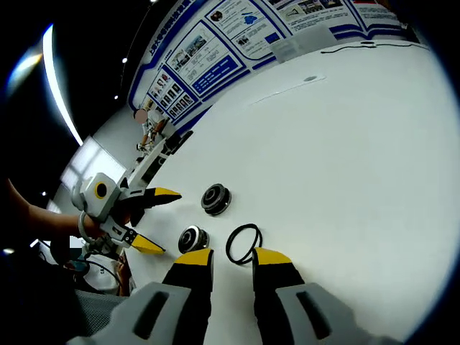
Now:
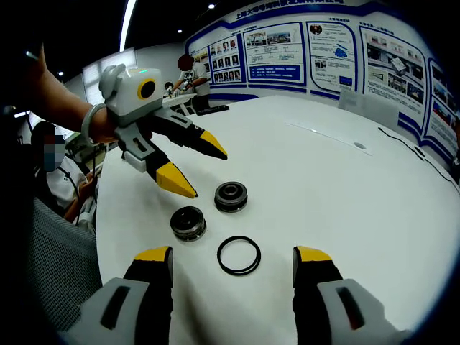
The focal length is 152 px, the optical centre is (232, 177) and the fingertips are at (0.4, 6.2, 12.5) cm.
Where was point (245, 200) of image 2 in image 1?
[227, 194]
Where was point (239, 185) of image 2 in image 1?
[215, 186]
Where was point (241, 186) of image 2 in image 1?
[217, 186]
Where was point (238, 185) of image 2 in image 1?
[214, 186]
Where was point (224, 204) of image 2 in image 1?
[211, 208]
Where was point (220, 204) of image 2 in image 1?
[209, 210]
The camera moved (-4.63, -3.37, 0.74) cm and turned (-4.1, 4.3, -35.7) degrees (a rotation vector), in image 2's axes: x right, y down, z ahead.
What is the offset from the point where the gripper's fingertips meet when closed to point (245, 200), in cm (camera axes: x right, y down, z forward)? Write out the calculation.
Match in image 1: (227, 194)
Lens distortion: small
With the camera's turn undone = (227, 194) rotated by (4.1, -4.3, 35.7) degrees = (211, 174)
Parallax in x = 211 − 245 = -34 px
Pixels from centre = 211 − 232 = -21 px
Depth = (focal length × move right − pixels from centre × move ahead) / parallax = (152 × (-4.63) − (-21) × 0.74) / (-34) = (-703.76 − (-15.54)) / (-34) = -688.22 / (-34) = 20.2 cm
Right of the camera = (x − centre x) × depth / focal length = (245 − 232) × 20.2 / 152 = 1.7 cm
Down from the camera = (y − centre y) × depth / focal length = (200 − 177) × 20.2 / 152 = 3.1 cm
From the fingertips = (right, down, depth) − fingertips = (1.7, 3.1, 20.2) − (0.4, 6.2, 12.5) = (1.3, -3.1, 7.7) cm
Would the fingertips close on that exact spot? no
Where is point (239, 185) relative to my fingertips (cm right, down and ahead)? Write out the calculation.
Match in image 1: (215, 186)
Lens distortion: small
With the camera's turn undone = (215, 186) rotated by (4.1, -4.3, 35.7) degrees = (205, 161)
Parallax in x = 205 − 239 = -34 px
Pixels from centre = 205 − 232 = -27 px
Depth = (focal length × move right − pixels from centre × move ahead) / parallax = (152 × (-4.63) − (-27) × 0.74) / (-34) = (-703.76 − (-19.98)) / (-34) = -683.78 / (-34) = 20.1 cm
Right of the camera = (x − centre x) × depth / focal length = (239 − 232) × 20.1 / 152 = 0.9 cm
Down from the camera = (y − centre y) × depth / focal length = (185 − 177) × 20.1 / 152 = 1.1 cm
From the fingertips = (right, down, depth) − fingertips = (0.9, 1.1, 20.1) − (0.4, 6.2, 12.5) = (0.5, -5.1, 7.6) cm
Would the fingertips close on that exact spot? no
